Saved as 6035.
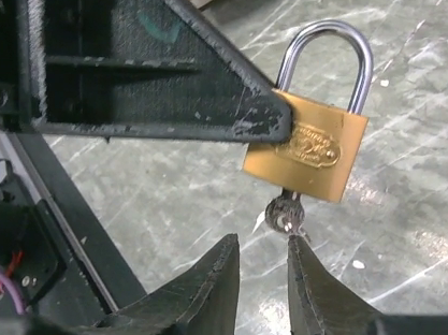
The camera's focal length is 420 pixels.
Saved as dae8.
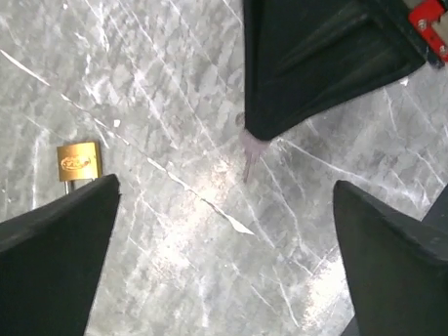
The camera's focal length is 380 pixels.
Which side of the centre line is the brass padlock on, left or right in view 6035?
right
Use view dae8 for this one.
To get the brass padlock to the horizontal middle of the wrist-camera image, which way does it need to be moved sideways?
right
